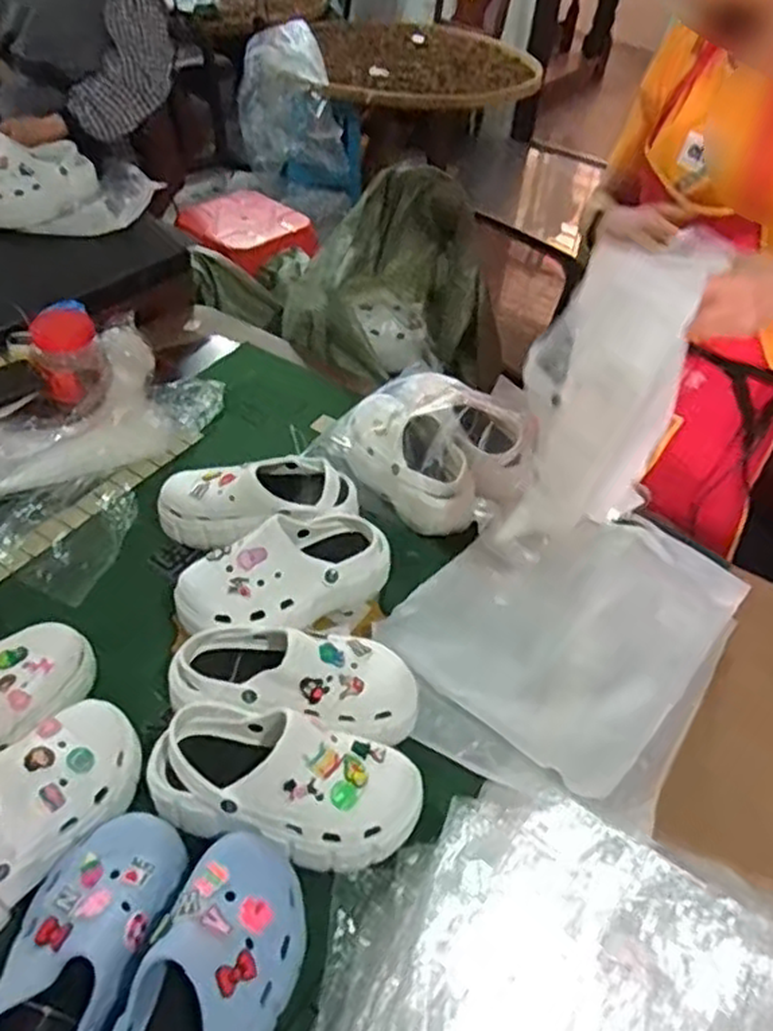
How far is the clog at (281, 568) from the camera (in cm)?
86.3
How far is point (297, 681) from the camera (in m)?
0.716
